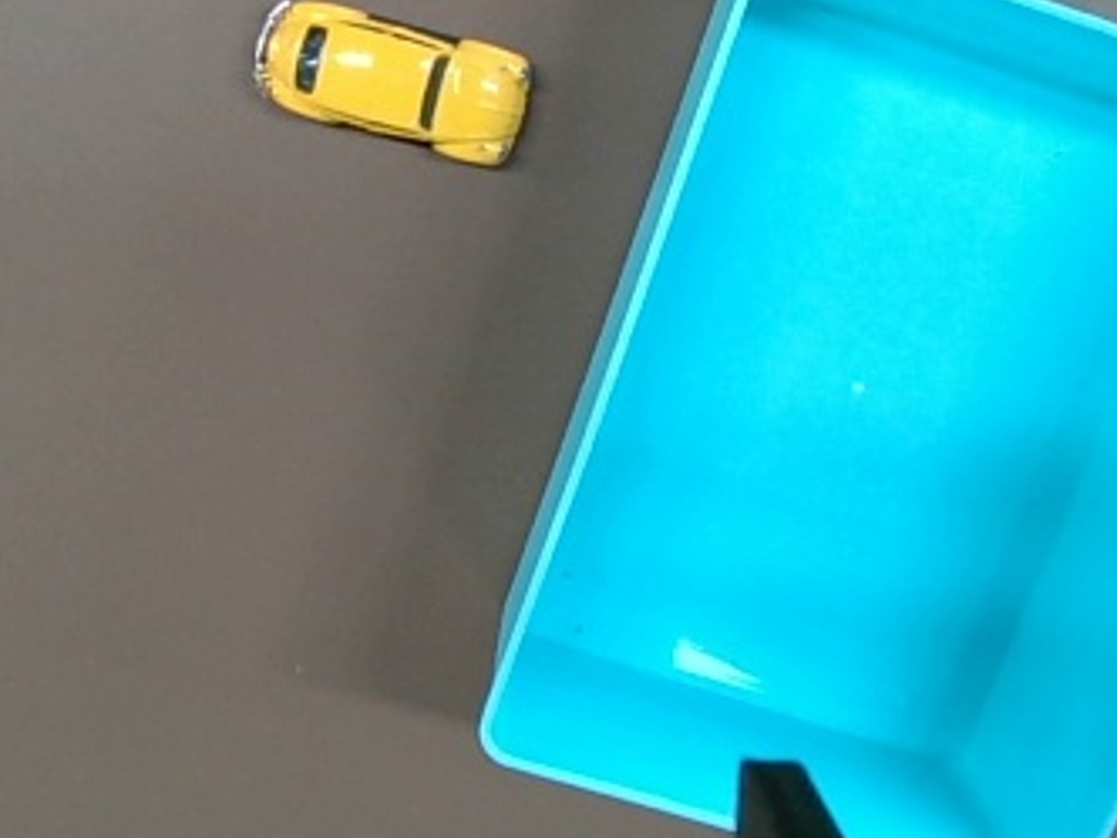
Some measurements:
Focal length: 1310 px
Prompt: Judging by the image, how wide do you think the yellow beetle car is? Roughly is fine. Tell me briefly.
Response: 4cm, roughly.

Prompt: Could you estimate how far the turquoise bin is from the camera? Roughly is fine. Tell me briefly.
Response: Approximately 55cm.

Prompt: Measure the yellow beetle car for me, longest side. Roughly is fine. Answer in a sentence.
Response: My estimate is 11cm.

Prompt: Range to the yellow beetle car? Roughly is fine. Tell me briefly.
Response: Close to 51cm.

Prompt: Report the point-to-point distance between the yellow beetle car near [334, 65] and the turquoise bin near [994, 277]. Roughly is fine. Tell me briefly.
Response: approx 29cm

